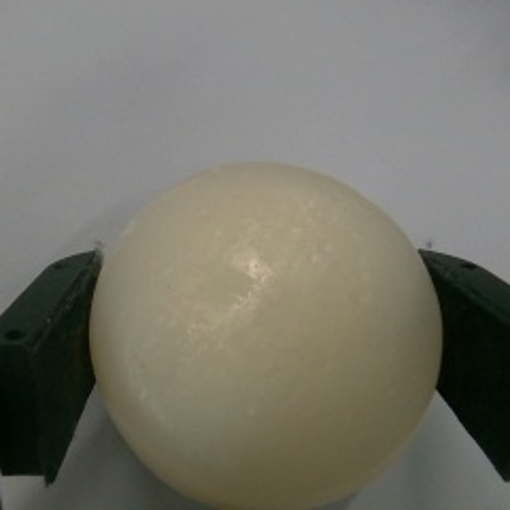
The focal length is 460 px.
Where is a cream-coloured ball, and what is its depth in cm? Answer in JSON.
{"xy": [266, 341], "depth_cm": 6.9}
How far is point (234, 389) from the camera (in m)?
0.07
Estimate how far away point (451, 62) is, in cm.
15.4
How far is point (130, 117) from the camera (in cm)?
13.9
